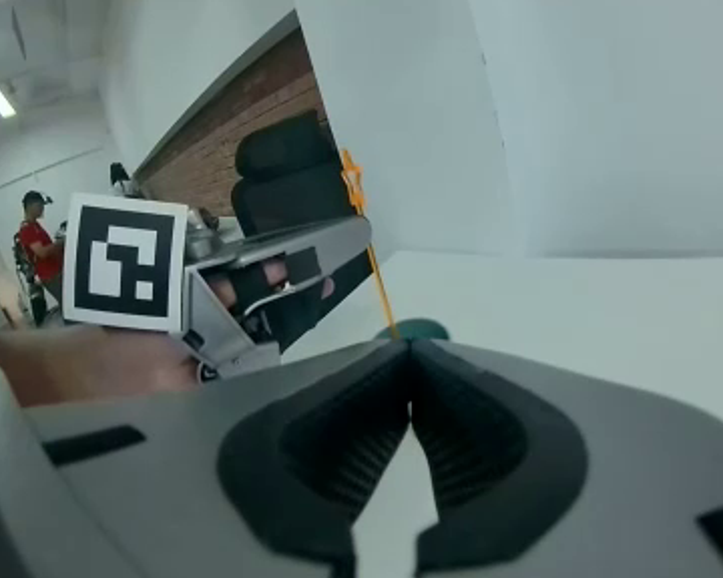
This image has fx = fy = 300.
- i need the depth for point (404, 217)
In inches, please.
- approximately 25.2 inches
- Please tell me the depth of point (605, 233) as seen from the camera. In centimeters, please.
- approximately 52.3 centimeters
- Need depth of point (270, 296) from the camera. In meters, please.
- approximately 0.190 meters
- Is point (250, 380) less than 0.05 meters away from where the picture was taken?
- no
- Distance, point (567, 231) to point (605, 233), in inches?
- approximately 3.4 inches
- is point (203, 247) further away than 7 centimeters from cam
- yes
